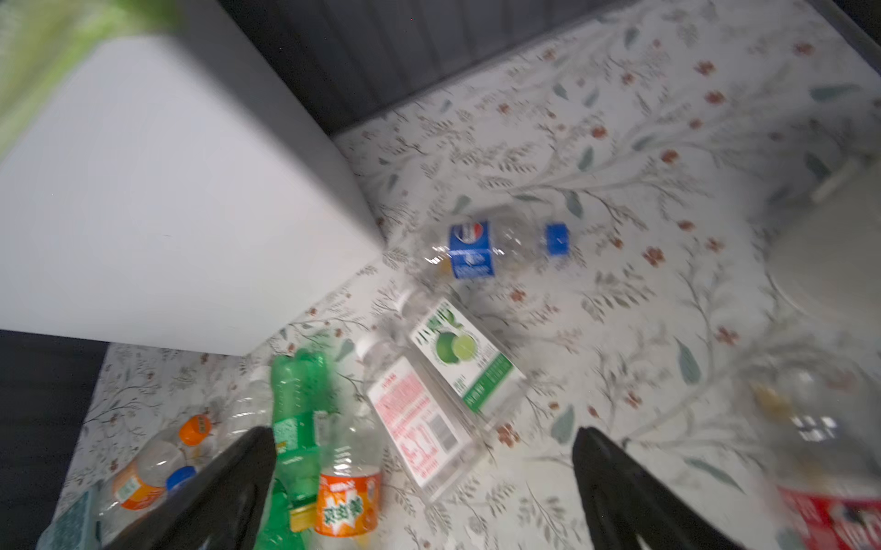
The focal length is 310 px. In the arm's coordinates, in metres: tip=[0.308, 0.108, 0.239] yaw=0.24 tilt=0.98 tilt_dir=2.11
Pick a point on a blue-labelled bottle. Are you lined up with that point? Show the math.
Blue-labelled bottle: at (476, 248)
Going straight down, the gripper lands at: (519, 432)
Gap right in the image ≈ -0.012 m
Gap up in the image ≈ 0.151 m
Image right, in the arm's axes = (cos(yaw), sin(yaw)) = (cos(0.24), sin(0.24)) = (0.971, 0.238)
Image up, in the arm's axes = (-sin(yaw), cos(yaw)) = (-0.238, 0.971)
Move = gap right * image right + gap up * image up = -0.012 * (0.971, 0.238) + 0.151 * (-0.238, 0.971) = (-0.048, 0.144) m
Target = tip + move = (0.308, 0.108) + (-0.048, 0.144) = (0.260, 0.252) m
Length of the move = sqrt((-0.048)^2 + 0.144^2) = 0.152 m
Lined up (within 0.02 m)? 0.152 >= 0.02, so no
